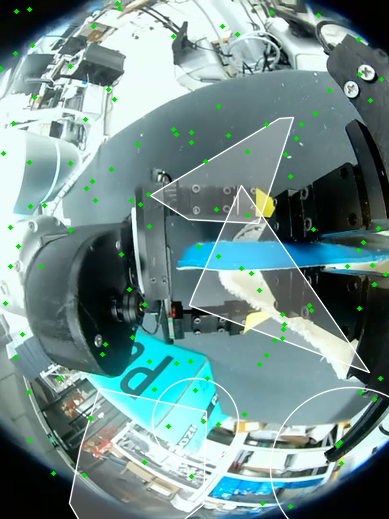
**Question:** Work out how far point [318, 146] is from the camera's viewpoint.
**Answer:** around 10.2 centimeters

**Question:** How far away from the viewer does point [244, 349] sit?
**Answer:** around 19.8 centimeters

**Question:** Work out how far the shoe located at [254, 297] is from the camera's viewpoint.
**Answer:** around 12.1 centimeters

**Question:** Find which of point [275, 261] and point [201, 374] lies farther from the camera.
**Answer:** point [201, 374]

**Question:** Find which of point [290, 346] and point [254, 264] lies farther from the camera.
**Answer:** point [290, 346]

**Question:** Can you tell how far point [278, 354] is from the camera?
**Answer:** around 17.6 centimeters

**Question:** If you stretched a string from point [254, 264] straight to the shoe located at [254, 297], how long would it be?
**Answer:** around 5.2 centimeters

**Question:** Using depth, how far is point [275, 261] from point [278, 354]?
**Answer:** around 17.2 centimeters

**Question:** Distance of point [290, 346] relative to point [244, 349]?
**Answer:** around 6.2 centimeters

